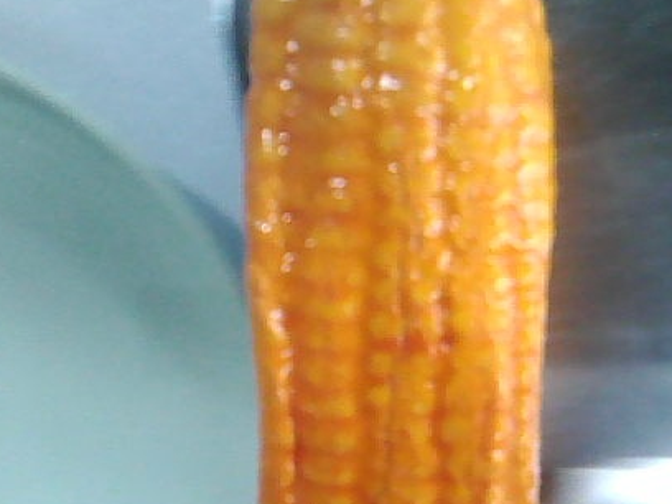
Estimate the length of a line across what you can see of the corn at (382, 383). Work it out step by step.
Physical size ≈ 3.6 cm
Edge pixels: (261, 383), (539, 383)
Apparent size = 539 - 261 = 278 px
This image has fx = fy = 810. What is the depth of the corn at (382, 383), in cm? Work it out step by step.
Depth = focal length × physical size / apparent size = 810 × 3.6 / 278 = 10.5 cm
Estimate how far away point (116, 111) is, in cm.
19.6
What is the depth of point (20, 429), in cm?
21.0
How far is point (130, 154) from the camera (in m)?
0.167
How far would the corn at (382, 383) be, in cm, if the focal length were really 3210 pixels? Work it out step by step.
Depth = focal length × physical size / apparent size = 3210 × 3.6 / 278 = 41.6 cm
